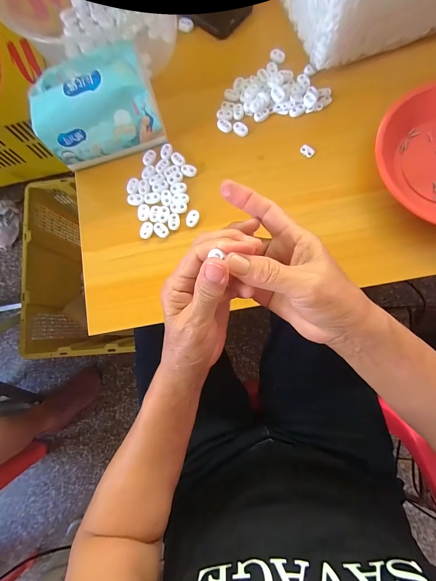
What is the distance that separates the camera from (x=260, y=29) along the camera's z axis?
36.1cm

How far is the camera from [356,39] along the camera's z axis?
30.7 cm

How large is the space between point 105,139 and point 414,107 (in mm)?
396

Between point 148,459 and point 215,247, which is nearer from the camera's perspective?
point 215,247

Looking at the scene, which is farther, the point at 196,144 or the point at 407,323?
the point at 407,323

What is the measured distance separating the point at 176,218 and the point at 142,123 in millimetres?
122

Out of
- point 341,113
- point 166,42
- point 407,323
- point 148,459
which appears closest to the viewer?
point 148,459

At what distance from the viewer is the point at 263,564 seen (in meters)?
0.200

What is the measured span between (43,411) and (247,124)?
3.088 feet

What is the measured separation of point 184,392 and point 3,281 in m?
0.976

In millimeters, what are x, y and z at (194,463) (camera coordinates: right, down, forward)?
(-35, 259, 372)

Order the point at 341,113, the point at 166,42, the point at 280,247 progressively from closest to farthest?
the point at 280,247, the point at 341,113, the point at 166,42

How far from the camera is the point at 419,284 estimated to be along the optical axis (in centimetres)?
79.5

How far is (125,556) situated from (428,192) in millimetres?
518

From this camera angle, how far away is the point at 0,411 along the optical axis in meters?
0.781

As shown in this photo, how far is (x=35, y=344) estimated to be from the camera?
62.7 centimetres

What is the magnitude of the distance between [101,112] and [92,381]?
0.785m

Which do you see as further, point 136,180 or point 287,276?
point 136,180

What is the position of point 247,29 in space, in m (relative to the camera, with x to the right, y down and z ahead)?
(0.043, -0.384, 0.365)

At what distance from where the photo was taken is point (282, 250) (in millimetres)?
213

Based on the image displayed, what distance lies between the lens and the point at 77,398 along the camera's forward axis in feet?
2.645

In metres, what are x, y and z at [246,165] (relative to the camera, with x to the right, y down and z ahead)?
(0.039, -0.174, 0.343)

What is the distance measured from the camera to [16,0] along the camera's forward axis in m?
0.418
